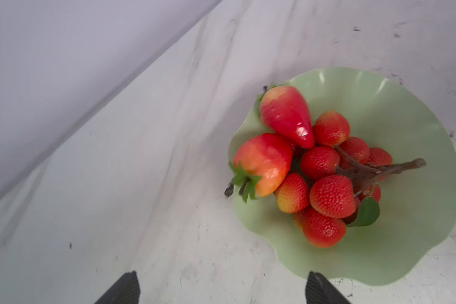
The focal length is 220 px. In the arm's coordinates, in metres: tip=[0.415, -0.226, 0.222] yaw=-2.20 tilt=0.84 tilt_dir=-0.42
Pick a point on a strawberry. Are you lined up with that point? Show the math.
Strawberry: at (286, 115)
Spot straight below the gripper: (257, 261)
Error right in the picture ≈ 0.046 m
Error up in the picture ≈ 0.140 m
Picture right, in the arm's axes = (cos(yaw), sin(yaw)) = (cos(-2.20), sin(-2.20)) = (-0.589, -0.808)
Picture up, in the arm's axes = (-sin(yaw), cos(yaw)) = (0.808, -0.589)
Move = error right × picture right + error up × picture up = 0.046 × (-0.589, -0.808) + 0.140 × (0.808, -0.589) = (0.086, -0.120) m
Target = tip + move = (0.415, -0.226) + (0.086, -0.120) = (0.501, -0.346) m
Distance to move = √(0.086² + (-0.120)²) = 0.148 m
Lined up (within 0.02 m)? 0.148 ≥ 0.02, so no
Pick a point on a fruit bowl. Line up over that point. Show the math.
Fruit bowl: at (380, 251)
Spot straight below the gripper: (257, 261)
Error right in the picture ≈ 0.126 m
Error up in the picture ≈ 0.012 m
Picture right, in the arm's axes = (cos(yaw), sin(yaw)) = (cos(-2.20), sin(-2.20)) = (-0.589, -0.808)
Picture up, in the arm's axes = (-sin(yaw), cos(yaw)) = (0.808, -0.589)
Move = error right × picture right + error up × picture up = 0.126 × (-0.589, -0.808) + 0.012 × (0.808, -0.589) = (-0.065, -0.109) m
Target = tip + move = (0.415, -0.226) + (-0.065, -0.109) = (0.350, -0.335) m
Distance to move = √((-0.065)² + (-0.109)²) = 0.127 m
Already lined up (within 0.02 m)? 0.127 ≥ 0.02, so no
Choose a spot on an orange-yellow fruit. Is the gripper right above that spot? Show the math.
Orange-yellow fruit: at (292, 193)
Spot straight below the gripper: (257, 261)
Error right in the picture ≈ 0.045 m
Error up in the picture ≈ 0.065 m
Picture right, in the arm's axes = (cos(yaw), sin(yaw)) = (cos(-2.20), sin(-2.20)) = (-0.589, -0.808)
Picture up, in the arm's axes = (-sin(yaw), cos(yaw)) = (0.808, -0.589)
Move = error right × picture right + error up × picture up = 0.045 × (-0.589, -0.808) + 0.065 × (0.808, -0.589) = (0.026, -0.075) m
Target = tip + move = (0.415, -0.226) + (0.026, -0.075) = (0.441, -0.301) m
Distance to move = √(0.026² + (-0.075)²) = 0.079 m
Lined up (within 0.02 m)? 0.079 ≥ 0.02, so no
